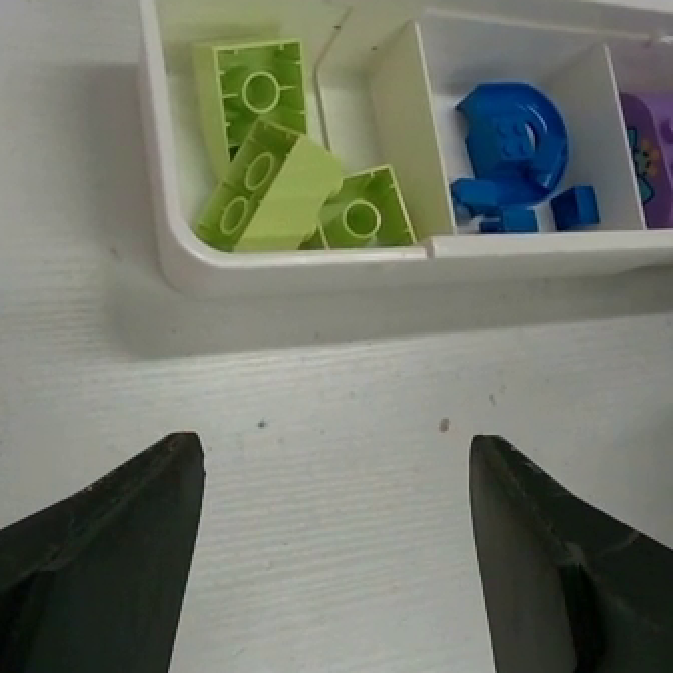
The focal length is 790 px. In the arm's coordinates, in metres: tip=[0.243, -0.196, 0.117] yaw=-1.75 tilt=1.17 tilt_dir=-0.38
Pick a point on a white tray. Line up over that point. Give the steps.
White tray: at (401, 33)
Spot straight below the gripper: (208, 493)
Gap right in the image ≈ 0.052 m
Gap up in the image ≈ 0.157 m
Image right, in the arm's axes = (cos(yaw), sin(yaw)) = (cos(-1.75), sin(-1.75)) = (-0.178, -0.984)
Image up, in the arm's axes = (-sin(yaw), cos(yaw)) = (0.984, -0.178)
Move = gap right × image right + gap up × image up = 0.052 × (-0.178, -0.984) + 0.157 × (0.984, -0.178) = (0.145, -0.079) m
Target = tip + move = (0.243, -0.196) + (0.145, -0.079) = (0.388, -0.275) m
Length of the move = √(0.145² + (-0.079)²) = 0.165 m
Already lined up (within 0.02 m)? 0.165 ≥ 0.02, so no
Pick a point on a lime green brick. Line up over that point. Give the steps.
Lime green brick: at (249, 83)
Spot straight below the gripper: (208, 493)
Gap right in the image ≈ 0.002 m
Gap up in the image ≈ 0.131 m
Image right, in the arm's axes = (cos(yaw), sin(yaw)) = (cos(-1.75), sin(-1.75)) = (-0.178, -0.984)
Image up, in the arm's axes = (-sin(yaw), cos(yaw)) = (0.984, -0.178)
Move = gap right × image right + gap up × image up = 0.002 × (-0.178, -0.984) + 0.131 × (0.984, -0.178) = (0.129, -0.025) m
Target = tip + move = (0.243, -0.196) + (0.129, -0.025) = (0.372, -0.221) m
Length of the move = √(0.129² + (-0.025)²) = 0.131 m
Already lined up (within 0.02 m)? 0.131 ≥ 0.02, so no
